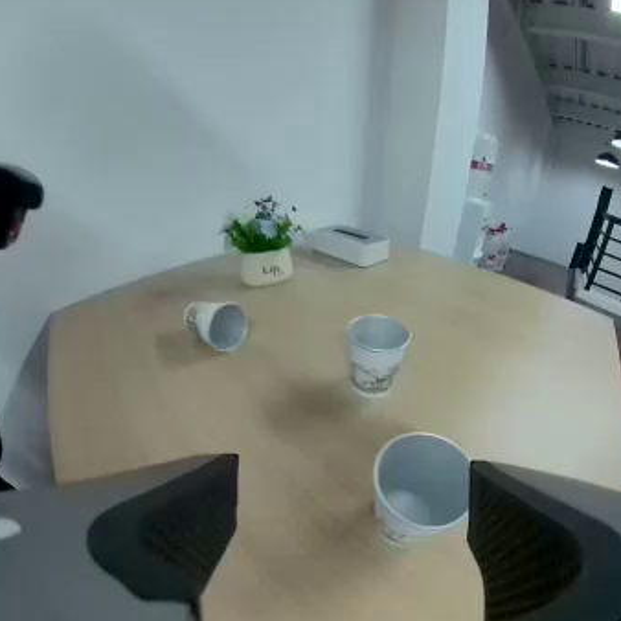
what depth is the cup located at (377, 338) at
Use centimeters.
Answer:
around 35.3 centimeters
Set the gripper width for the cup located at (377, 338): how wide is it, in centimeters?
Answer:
around 5.8 centimeters
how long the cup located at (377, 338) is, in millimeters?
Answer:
around 99 millimeters
